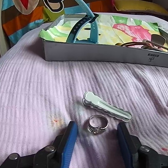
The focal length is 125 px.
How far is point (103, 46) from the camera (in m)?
0.175
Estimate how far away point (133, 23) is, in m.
0.366
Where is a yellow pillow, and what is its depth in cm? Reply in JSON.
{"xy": [139, 6], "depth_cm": 100.6}
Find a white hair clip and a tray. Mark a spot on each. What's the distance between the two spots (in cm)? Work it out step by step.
White hair clip: pixel (107, 107), depth ≈ 12.9 cm
Tray: pixel (119, 58), depth ≈ 19.4 cm
Offset across the image ≈ 7.6 cm
Depth offset = 19.4 - 12.9 = 6.5 cm
Straight-line distance = √(offset across the image² + depth offset²) = √(7.6² + 6.5²) = 10.0 cm
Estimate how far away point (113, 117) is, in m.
0.124
